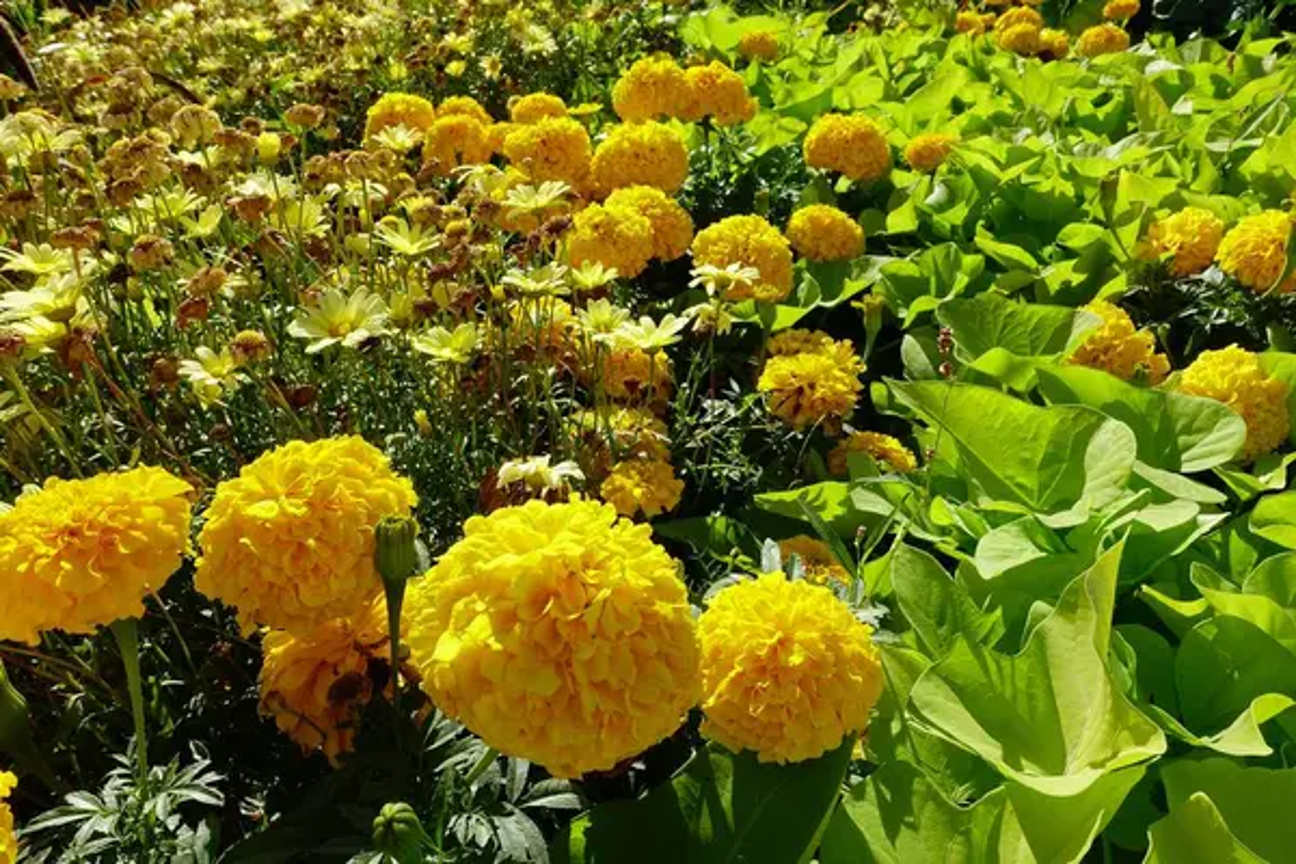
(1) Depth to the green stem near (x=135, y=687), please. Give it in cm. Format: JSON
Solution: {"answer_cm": 62.0}
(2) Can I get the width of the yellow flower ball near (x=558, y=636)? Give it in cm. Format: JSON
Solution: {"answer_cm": 8.6}
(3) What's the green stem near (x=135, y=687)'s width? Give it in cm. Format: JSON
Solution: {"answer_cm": 0.5}
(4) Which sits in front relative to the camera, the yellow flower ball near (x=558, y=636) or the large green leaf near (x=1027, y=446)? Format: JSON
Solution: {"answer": "yellow flower ball"}
